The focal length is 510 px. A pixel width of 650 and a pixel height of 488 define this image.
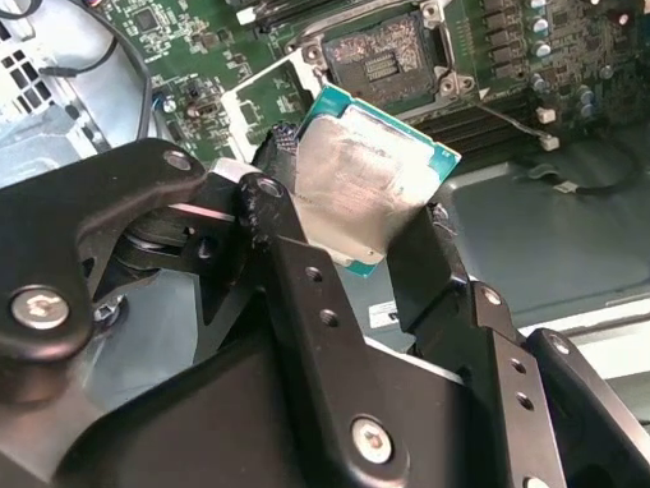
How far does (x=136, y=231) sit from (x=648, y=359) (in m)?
0.234

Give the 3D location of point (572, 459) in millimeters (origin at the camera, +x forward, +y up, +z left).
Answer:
(99, -42, -48)

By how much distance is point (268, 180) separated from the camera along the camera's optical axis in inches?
4.67

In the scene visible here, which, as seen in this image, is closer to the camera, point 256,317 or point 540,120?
point 256,317

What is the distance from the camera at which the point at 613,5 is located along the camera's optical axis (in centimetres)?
28.0

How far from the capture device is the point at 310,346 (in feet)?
0.237

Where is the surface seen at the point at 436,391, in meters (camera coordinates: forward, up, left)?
(0.087, -0.025, -0.019)

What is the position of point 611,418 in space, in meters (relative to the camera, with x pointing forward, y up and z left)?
(0.096, -0.033, -0.054)

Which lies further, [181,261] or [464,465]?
[181,261]

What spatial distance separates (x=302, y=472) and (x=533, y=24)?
0.955 ft

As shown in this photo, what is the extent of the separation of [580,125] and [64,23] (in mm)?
331

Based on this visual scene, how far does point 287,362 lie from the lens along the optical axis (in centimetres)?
7.4

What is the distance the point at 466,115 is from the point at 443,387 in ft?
0.863

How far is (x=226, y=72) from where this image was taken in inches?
12.03

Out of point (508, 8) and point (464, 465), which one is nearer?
point (464, 465)

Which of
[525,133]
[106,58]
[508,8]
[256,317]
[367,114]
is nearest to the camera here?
[256,317]

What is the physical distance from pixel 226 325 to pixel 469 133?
27.1 centimetres

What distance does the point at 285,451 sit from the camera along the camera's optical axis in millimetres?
64

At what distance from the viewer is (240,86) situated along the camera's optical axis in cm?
30.8

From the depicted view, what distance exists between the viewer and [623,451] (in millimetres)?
91

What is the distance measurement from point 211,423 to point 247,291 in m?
0.034

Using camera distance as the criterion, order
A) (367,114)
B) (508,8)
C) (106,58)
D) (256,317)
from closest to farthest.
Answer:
1. (256,317)
2. (367,114)
3. (508,8)
4. (106,58)

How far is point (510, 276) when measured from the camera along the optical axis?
27.1 cm
